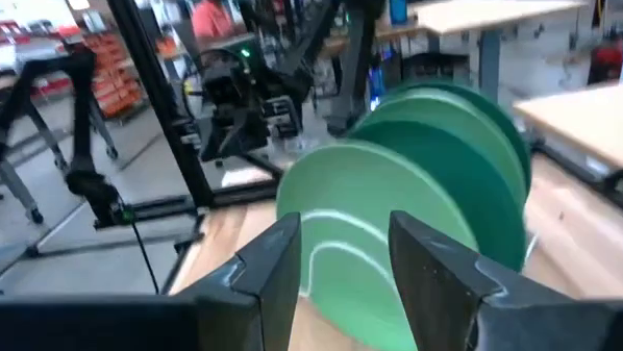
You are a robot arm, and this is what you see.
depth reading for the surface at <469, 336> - 6 centimeters
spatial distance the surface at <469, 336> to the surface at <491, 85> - 250 centimeters
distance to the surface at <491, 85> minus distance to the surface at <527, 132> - 147 centimeters
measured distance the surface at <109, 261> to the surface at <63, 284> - 23 centimeters
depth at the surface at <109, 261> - 185 centimeters
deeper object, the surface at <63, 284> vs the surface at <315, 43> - the surface at <63, 284>
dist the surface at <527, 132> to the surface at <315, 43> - 50 centimeters
